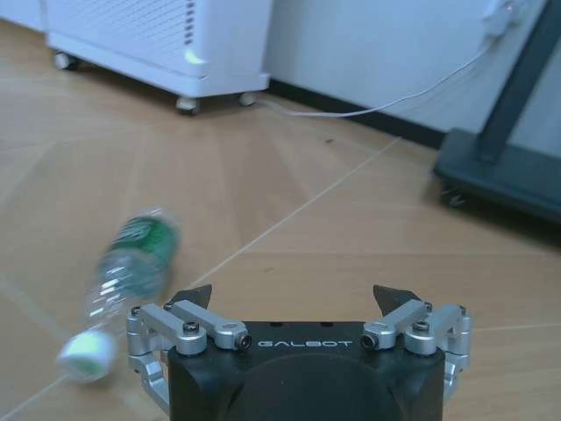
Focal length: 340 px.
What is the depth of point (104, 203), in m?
0.459
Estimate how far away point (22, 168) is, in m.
0.491
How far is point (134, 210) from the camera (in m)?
0.457
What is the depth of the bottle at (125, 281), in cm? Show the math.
True span ≈ 16.3 cm
Opposite edges: (68, 373), (167, 217)
Span in pixels = √((167 − 68)² + (373 − 217)²) = 185 px
Distance from the camera = focal length × true span ÷ span in pixels = 340 × 16.3 ÷ 185 = 30.0 cm
